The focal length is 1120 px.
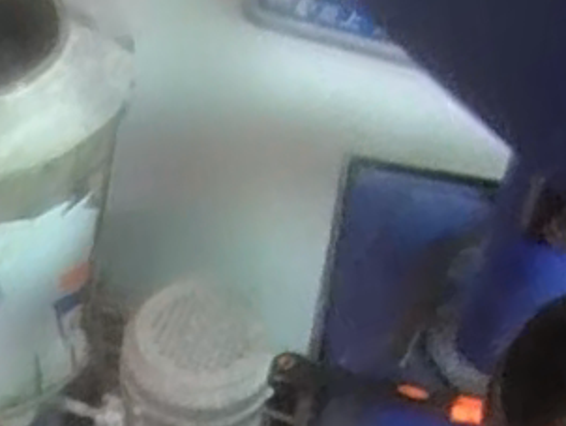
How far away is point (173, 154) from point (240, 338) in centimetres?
29.0

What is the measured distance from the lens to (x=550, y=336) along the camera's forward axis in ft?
1.38

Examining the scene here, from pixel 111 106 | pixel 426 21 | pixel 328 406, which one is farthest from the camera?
pixel 111 106

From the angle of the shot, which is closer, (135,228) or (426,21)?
(426,21)

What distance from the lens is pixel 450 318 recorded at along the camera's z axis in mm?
921

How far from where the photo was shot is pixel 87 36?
42.19 inches

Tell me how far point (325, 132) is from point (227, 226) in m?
0.20

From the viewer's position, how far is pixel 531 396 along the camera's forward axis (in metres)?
0.42

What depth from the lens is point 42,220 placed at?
102.7 centimetres

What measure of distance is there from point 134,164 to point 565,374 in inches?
42.98

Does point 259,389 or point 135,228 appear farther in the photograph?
point 135,228

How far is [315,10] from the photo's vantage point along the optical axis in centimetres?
115.0

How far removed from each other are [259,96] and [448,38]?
1076mm

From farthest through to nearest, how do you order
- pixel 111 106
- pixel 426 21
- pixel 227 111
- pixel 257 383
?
pixel 227 111 → pixel 257 383 → pixel 111 106 → pixel 426 21

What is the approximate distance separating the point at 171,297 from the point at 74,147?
426 mm

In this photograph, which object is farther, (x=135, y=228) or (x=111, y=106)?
(x=135, y=228)

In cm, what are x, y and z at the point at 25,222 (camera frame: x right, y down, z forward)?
(-23.6, 0.9, 101.3)

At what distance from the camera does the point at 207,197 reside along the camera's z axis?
1.51 m

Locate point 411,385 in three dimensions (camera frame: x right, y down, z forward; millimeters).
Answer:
(99, 133, 870)

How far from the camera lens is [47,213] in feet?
3.34

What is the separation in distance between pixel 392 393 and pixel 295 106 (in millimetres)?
607

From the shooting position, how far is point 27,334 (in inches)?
47.92

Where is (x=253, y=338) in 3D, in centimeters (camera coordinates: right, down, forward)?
(-3.4, 14.5, 129.0)
